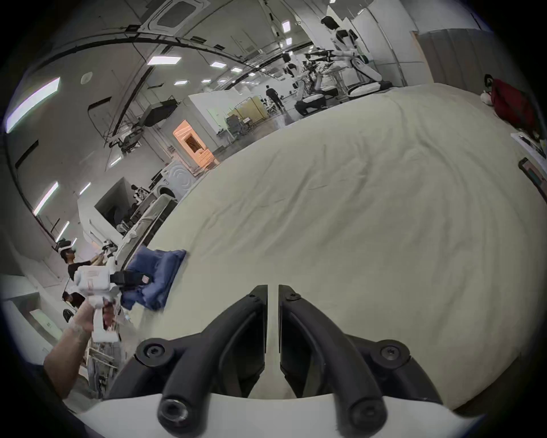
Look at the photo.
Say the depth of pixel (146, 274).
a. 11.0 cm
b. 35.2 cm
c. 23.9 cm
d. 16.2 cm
b. 35.2 cm
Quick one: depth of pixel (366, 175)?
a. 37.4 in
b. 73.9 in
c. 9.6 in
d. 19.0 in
c. 9.6 in
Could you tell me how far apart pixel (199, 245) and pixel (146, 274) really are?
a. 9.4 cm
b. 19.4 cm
b. 19.4 cm
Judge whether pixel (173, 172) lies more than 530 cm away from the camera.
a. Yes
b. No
b. No
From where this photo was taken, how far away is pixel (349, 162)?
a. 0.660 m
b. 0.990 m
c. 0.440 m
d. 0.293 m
d. 0.293 m
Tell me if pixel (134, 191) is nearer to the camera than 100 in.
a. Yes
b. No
b. No
